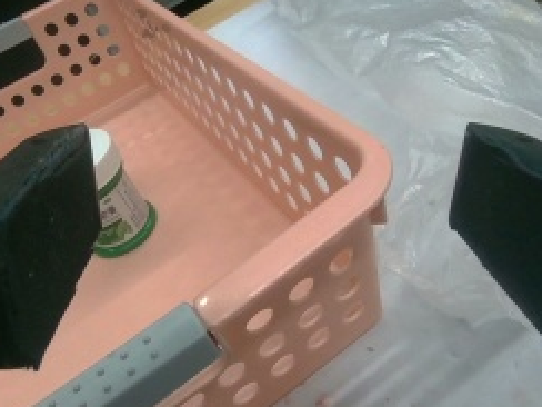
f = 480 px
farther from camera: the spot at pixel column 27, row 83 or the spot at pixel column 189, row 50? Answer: spot at pixel column 27, row 83
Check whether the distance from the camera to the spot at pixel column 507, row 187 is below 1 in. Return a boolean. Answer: false
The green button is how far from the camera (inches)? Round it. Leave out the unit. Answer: not in this picture
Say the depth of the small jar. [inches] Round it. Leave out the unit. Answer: 9
